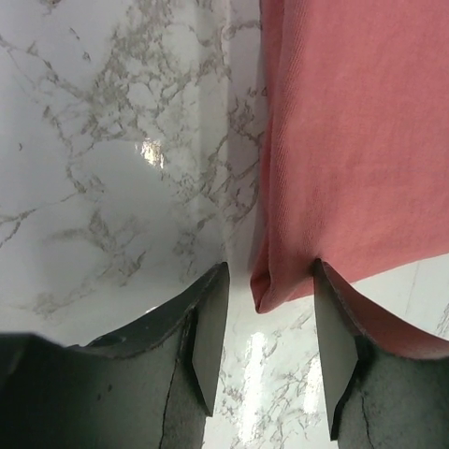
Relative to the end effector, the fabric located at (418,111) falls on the right.
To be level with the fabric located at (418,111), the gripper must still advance 75 mm.
